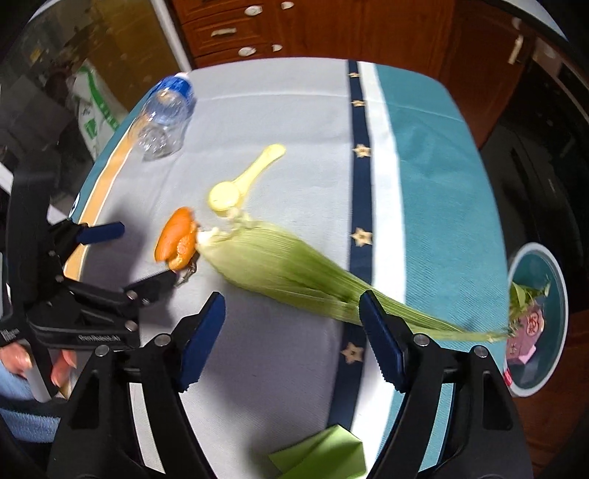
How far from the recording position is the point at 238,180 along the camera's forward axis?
0.678ft

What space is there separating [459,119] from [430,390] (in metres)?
0.339

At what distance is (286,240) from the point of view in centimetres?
15.6

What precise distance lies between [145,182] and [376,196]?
25.7 cm

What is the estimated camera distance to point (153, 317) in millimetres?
166

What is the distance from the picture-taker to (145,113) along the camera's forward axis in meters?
0.200

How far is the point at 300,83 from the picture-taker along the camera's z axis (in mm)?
268

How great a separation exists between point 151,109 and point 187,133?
6.3cm

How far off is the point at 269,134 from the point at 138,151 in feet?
0.651

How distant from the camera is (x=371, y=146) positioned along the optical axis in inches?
8.26

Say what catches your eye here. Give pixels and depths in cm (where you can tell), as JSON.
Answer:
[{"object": "folded green paper", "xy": [324, 457]}, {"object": "long green corn husk", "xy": [294, 275], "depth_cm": 15.4}, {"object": "blue trash bin", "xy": [544, 375]}]

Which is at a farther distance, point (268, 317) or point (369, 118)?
point (369, 118)

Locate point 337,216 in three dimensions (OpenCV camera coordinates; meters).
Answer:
(0.037, -0.018, 0.185)

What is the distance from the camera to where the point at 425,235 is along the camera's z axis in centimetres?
17.0

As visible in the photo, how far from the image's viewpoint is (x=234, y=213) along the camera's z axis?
0.622ft

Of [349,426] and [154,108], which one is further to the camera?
[154,108]

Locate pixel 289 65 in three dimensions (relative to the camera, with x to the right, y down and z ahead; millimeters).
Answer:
(-3, -285, 295)

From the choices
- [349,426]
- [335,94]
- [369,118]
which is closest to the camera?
[349,426]
